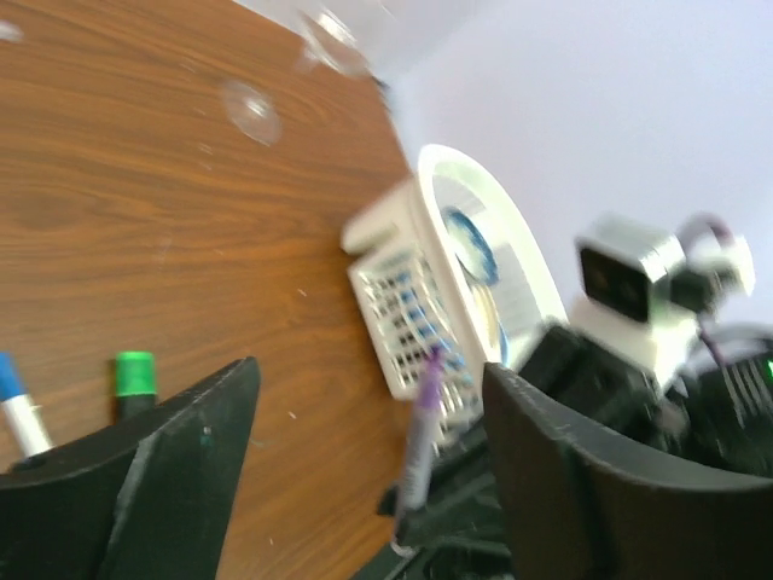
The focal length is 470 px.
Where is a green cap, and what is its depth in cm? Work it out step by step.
Position in the image: (135, 373)
Opposite edges: (135, 352), (135, 394)
Span in pixels = 394 - 352 = 42 px
True span ≈ 3.1 cm
Distance from the camera = focal length · true span / span in pixels = 470 · 3.1 / 42 = 34.7 cm
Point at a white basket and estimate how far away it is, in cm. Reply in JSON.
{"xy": [419, 305], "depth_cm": 53.1}
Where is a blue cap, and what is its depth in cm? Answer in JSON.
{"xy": [12, 387], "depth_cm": 28.9}
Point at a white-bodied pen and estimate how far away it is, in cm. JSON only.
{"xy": [30, 434], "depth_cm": 28.9}
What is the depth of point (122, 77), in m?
0.445
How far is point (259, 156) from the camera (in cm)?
55.6
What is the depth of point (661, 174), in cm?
69.7
